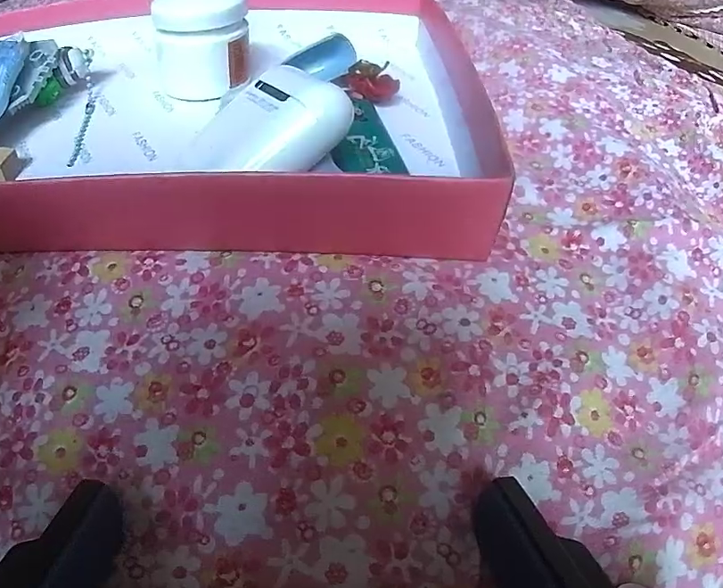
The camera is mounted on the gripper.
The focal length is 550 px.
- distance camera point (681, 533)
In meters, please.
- 0.107m
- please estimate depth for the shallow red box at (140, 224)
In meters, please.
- 0.149m
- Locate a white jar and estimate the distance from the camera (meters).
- (200, 43), 0.199m
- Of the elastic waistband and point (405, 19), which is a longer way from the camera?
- not in this picture
